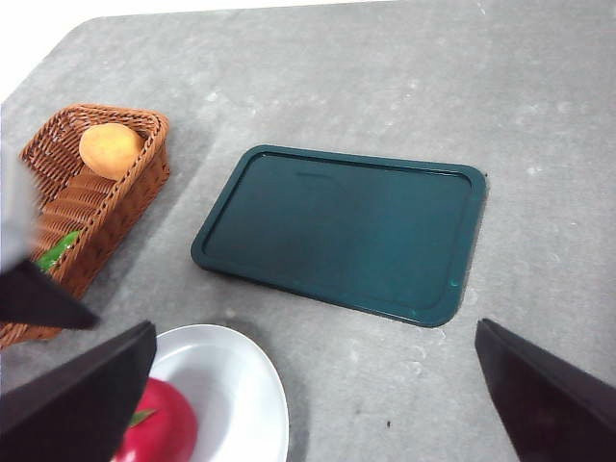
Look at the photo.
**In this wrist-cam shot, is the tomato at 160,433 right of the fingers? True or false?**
False.

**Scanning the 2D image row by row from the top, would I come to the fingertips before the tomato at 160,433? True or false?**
True.

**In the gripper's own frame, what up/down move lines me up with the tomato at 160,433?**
Go 16.9 centimeters down.

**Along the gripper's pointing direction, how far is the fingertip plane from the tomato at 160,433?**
Close to 12.6 centimeters.

